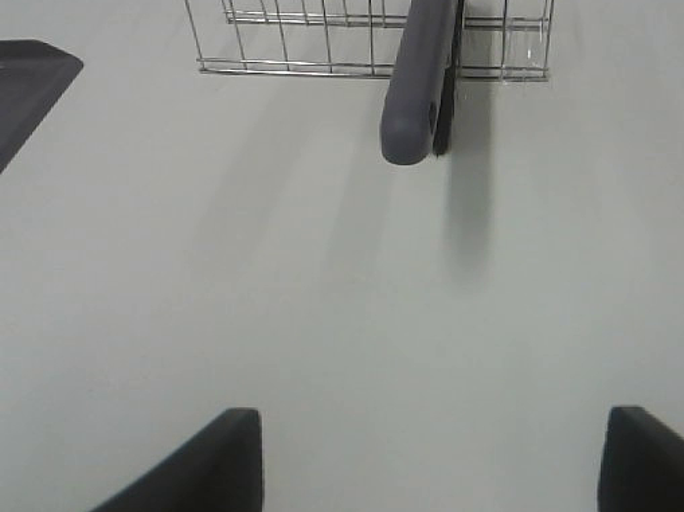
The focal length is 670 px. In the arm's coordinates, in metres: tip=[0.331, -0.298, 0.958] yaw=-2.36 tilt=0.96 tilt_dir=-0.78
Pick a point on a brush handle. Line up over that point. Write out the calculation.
Brush handle: at (418, 83)
Spot straight below the gripper: below the image
Offset right in the image ≈ -0.003 m
Offset up in the image ≈ 0.248 m
Image right, in the arm's axes = (cos(yaw), sin(yaw)) = (cos(-2.36), sin(-2.36)) = (-0.710, -0.704)
Image up, in the arm's axes = (-sin(yaw), cos(yaw)) = (0.704, -0.710)
Move = offset right × image right + offset up × image up = -0.003 × (-0.710, -0.704) + 0.248 × (0.704, -0.710) = (0.177, -0.174) m
Target = tip + move = (0.331, -0.298) + (0.177, -0.174) = (0.508, -0.472) m
Length of the move = √(0.177² + (-0.174)²) = 0.248 m
Lined up before moving (within 0.02 m)? 0.248 ≥ 0.02, so no
